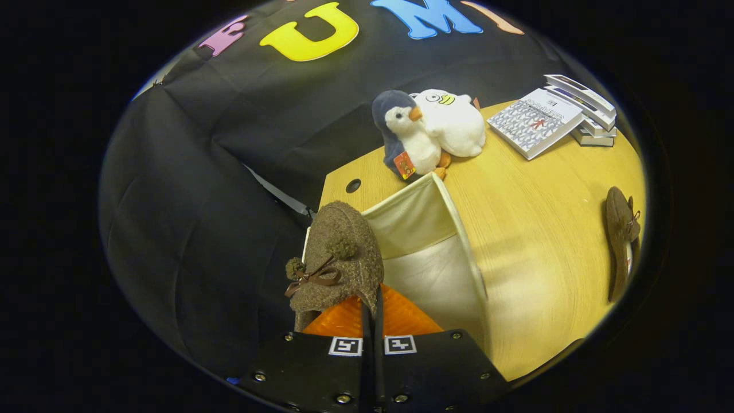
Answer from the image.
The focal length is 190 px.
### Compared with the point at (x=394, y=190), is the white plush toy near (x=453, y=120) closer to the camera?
Yes

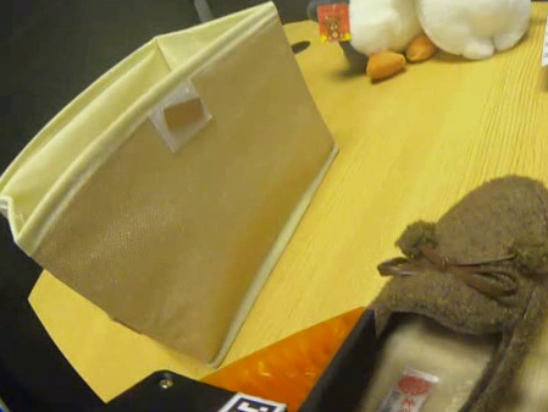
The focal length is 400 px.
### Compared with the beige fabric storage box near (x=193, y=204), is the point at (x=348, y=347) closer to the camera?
Yes

